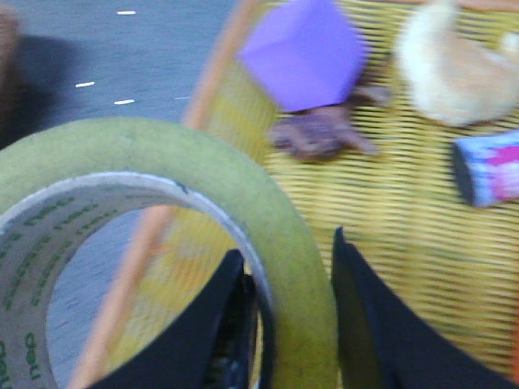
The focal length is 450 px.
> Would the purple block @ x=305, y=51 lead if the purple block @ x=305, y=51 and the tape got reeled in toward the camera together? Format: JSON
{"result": "no"}
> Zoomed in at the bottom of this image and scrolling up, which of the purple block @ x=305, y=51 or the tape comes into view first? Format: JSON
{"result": "the tape"}
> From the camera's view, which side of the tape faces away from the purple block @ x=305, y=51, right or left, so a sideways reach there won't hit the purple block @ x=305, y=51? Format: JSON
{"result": "left"}
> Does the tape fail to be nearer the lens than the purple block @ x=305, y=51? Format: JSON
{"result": "no"}
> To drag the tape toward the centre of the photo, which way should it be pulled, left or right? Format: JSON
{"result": "right"}
